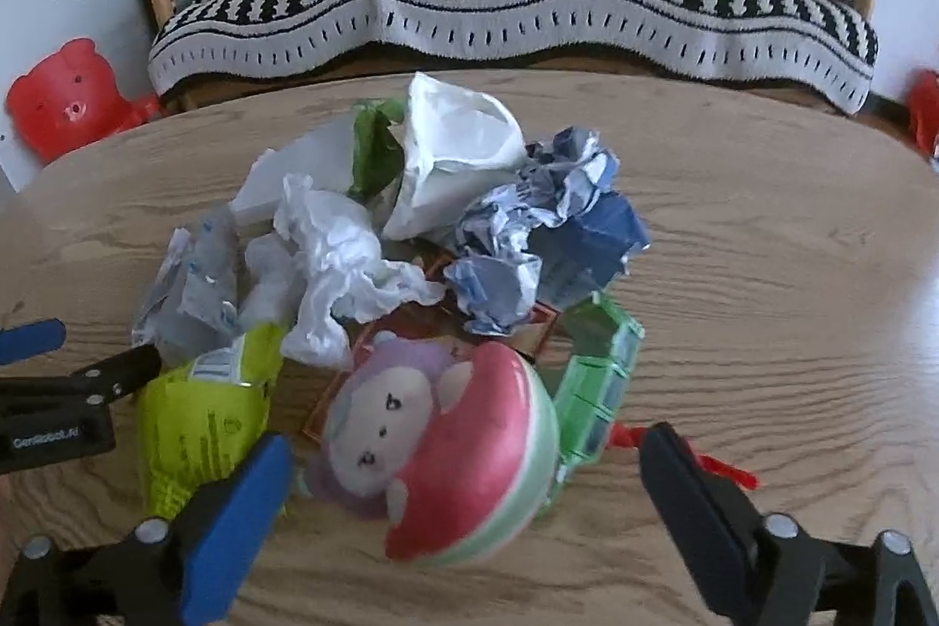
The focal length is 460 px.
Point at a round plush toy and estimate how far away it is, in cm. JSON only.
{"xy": [441, 446], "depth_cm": 10.3}
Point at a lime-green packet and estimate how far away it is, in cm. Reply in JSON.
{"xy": [202, 415], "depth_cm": 13.3}
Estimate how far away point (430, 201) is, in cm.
16.7
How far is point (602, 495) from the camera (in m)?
0.152
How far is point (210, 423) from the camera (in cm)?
13.2
